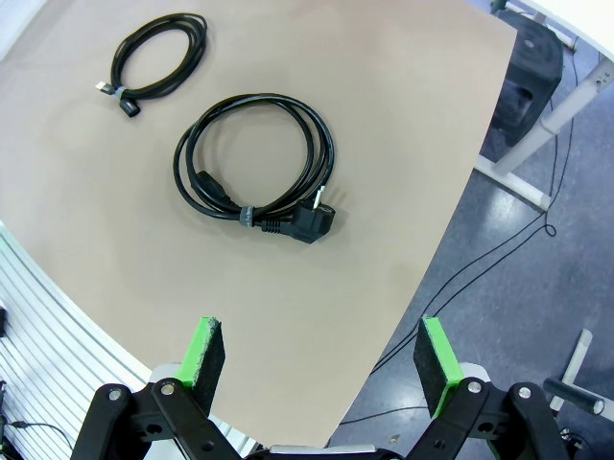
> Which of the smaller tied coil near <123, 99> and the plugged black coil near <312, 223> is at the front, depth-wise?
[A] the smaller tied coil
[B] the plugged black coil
[B]
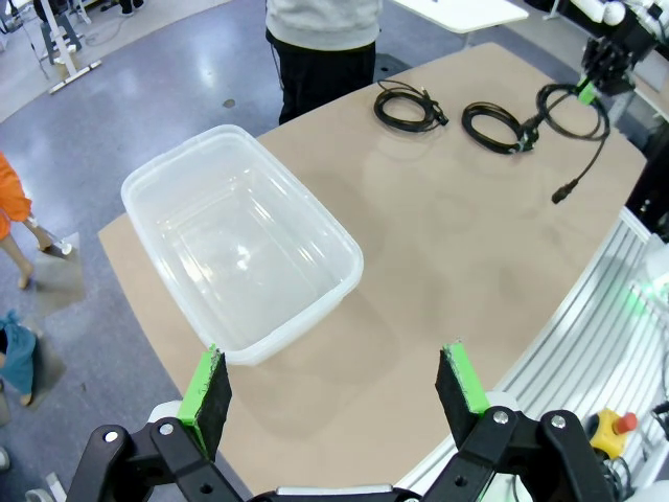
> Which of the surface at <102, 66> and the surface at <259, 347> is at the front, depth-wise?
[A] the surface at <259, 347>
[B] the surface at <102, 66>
[A]
